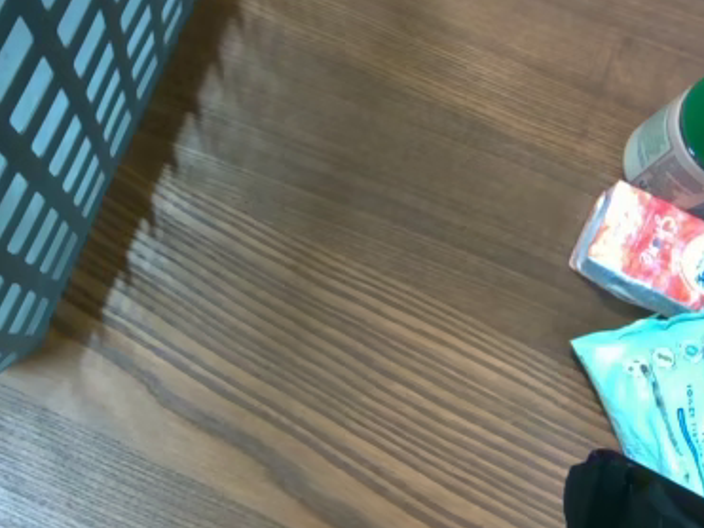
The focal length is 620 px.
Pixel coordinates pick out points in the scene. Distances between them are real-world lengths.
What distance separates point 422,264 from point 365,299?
41 mm

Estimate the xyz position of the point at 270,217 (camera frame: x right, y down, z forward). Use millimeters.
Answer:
(-51, -28, 375)

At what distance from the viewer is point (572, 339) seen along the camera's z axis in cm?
37.7

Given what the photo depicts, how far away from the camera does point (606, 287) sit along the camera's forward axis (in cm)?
37.8

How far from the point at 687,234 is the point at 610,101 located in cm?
10.3

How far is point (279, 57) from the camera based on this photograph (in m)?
0.401

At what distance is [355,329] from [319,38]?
0.193 meters

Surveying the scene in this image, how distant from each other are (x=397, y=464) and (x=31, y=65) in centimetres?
27.0

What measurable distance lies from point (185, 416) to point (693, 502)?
302mm

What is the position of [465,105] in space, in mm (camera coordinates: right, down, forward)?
(72, -102, 406)

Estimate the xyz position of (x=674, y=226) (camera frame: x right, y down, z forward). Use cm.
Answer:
(18.2, -2.1, 37.0)

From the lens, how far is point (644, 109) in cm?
41.8

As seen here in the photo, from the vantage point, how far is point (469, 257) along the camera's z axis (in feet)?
1.254

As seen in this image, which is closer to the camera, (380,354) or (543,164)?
(380,354)

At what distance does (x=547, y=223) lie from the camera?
39.3 centimetres

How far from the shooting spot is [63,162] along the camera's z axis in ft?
0.831

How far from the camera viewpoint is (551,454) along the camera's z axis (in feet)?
1.181

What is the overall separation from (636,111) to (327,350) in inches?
9.99

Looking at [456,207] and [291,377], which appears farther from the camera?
[456,207]

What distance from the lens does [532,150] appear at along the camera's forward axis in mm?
403

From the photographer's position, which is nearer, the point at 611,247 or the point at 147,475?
the point at 147,475
